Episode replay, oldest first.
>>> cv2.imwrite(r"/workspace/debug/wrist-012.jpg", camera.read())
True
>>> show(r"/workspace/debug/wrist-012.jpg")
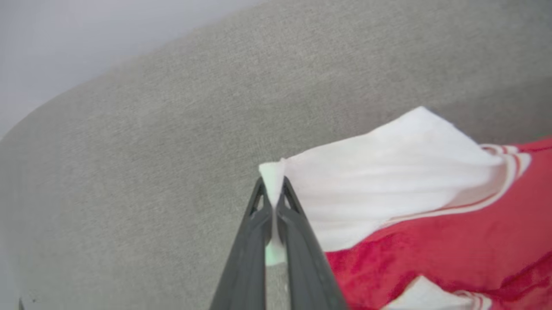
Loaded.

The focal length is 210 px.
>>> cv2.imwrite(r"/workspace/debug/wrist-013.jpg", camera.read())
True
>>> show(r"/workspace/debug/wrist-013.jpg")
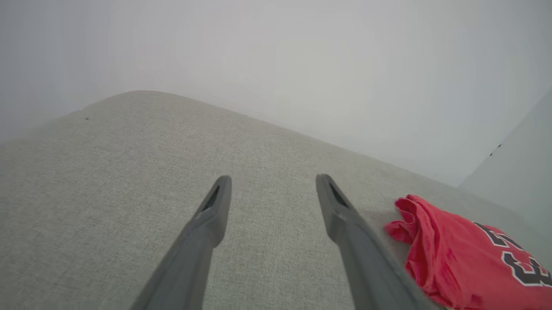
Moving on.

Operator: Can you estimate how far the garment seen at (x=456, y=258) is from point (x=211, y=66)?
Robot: About 0.615 m.
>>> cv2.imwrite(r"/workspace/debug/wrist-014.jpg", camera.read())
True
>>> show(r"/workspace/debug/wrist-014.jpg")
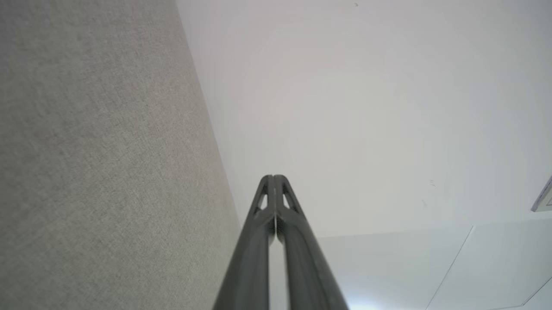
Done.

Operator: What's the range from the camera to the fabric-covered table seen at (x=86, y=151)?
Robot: About 0.144 m.
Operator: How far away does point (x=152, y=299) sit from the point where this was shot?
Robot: About 0.194 m.
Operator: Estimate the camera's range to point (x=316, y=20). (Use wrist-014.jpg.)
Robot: About 0.450 m.
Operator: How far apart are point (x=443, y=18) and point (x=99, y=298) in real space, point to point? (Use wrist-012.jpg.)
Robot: About 0.463 m.
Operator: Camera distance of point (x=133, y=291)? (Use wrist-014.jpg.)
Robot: About 0.176 m.
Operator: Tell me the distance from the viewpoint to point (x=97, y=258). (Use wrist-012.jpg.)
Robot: About 0.223 m.
